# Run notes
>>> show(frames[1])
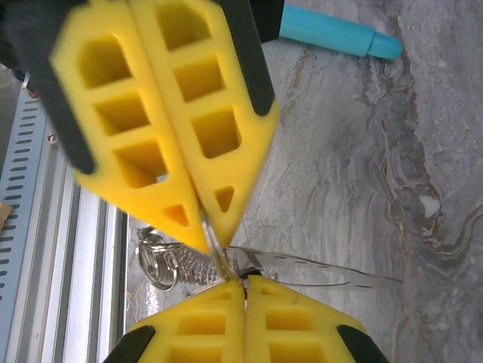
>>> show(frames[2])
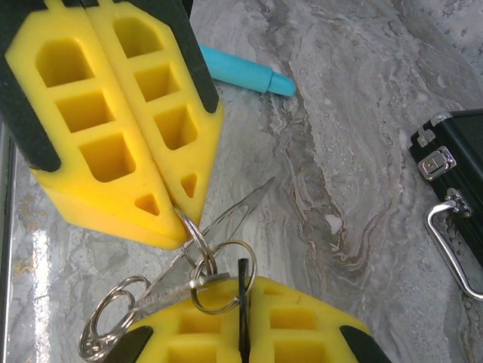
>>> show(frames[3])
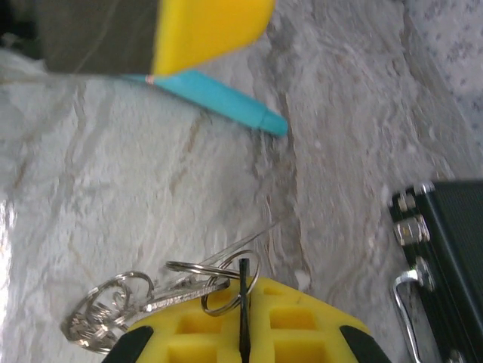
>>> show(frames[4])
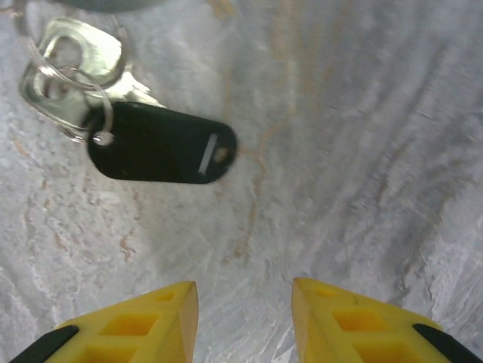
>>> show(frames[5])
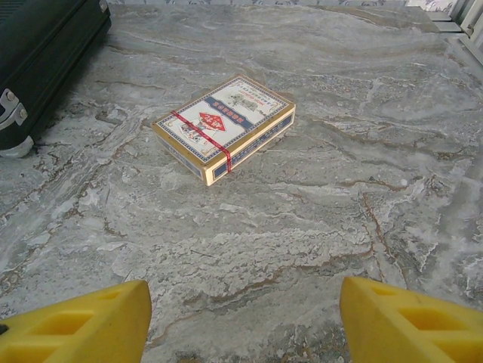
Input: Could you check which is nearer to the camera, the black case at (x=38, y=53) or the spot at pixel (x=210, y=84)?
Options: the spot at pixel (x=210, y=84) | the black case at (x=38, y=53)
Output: the black case at (x=38, y=53)
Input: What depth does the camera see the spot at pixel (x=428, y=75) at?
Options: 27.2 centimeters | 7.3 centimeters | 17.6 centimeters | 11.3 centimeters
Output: 27.2 centimeters
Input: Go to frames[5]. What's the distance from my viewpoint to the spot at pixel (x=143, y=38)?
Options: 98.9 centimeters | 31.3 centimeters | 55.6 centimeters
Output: 31.3 centimeters
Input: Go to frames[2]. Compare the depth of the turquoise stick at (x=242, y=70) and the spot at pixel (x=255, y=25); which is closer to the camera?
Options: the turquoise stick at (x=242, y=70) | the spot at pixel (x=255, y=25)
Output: the turquoise stick at (x=242, y=70)
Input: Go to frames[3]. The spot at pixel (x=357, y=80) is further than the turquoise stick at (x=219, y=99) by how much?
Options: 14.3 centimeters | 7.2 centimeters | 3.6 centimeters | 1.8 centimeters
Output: 14.3 centimeters
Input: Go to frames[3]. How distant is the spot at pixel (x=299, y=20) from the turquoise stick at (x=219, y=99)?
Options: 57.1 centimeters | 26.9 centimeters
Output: 26.9 centimeters
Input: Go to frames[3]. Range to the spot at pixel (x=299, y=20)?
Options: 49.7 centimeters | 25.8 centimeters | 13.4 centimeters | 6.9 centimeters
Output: 49.7 centimeters
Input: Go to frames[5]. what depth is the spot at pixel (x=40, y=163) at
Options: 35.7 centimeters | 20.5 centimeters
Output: 20.5 centimeters
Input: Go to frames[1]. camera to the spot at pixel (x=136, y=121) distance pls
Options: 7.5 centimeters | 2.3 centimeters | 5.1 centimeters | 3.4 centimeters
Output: 7.5 centimeters
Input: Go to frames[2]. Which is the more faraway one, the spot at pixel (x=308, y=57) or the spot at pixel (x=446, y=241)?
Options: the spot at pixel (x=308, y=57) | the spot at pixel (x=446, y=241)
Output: the spot at pixel (x=308, y=57)
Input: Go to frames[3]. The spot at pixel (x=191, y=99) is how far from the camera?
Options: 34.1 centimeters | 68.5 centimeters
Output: 34.1 centimeters
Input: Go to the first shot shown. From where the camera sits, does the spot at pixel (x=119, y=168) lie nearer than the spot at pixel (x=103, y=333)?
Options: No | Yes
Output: Yes
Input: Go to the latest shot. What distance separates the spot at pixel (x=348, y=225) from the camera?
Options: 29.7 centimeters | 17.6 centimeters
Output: 17.6 centimeters
